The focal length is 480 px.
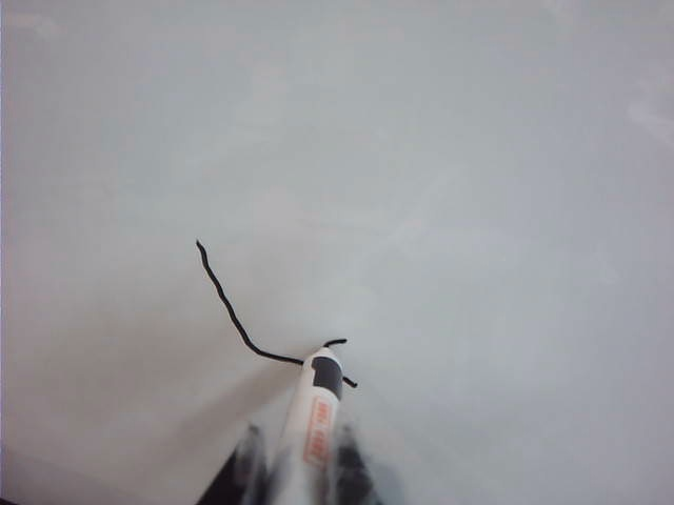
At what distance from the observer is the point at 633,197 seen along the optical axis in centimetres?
19.6

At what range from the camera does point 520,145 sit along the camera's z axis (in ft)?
0.663

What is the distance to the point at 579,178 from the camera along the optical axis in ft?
0.652

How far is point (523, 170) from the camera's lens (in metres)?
0.200

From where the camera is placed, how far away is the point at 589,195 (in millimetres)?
197

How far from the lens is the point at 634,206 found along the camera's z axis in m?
0.196

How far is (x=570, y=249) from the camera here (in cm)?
19.4

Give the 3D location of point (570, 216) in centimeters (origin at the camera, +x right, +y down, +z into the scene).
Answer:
(9.3, -1.4, 19.6)

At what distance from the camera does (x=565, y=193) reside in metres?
0.198

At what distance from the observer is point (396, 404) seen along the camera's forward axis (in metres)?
0.192
